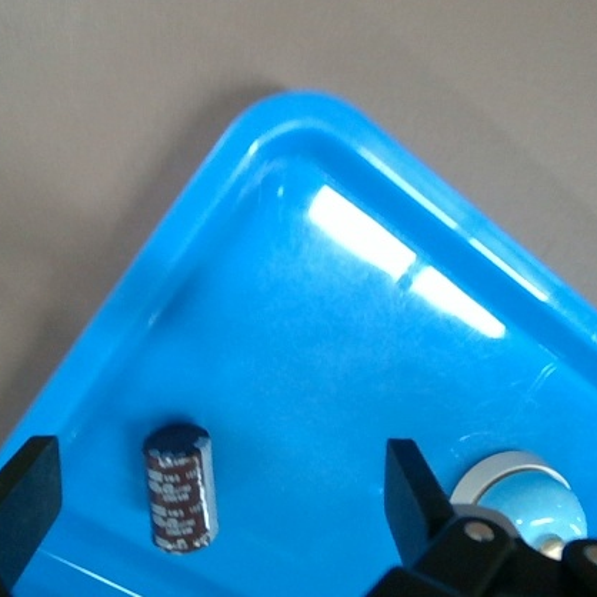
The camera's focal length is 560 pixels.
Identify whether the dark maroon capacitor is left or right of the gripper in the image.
Left.

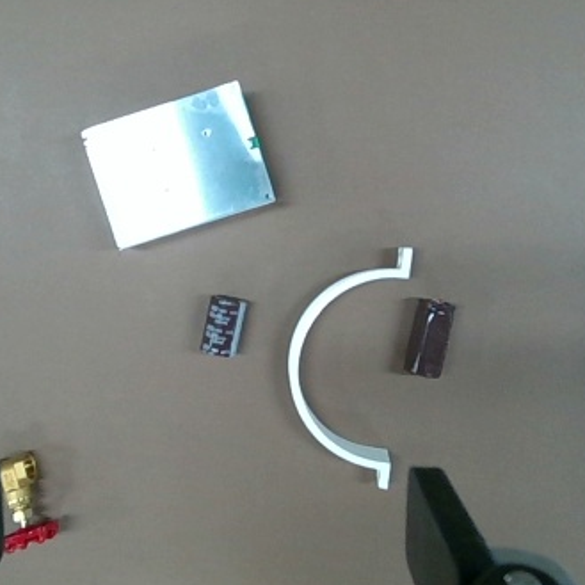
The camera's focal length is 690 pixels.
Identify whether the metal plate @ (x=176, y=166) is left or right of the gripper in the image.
Left.

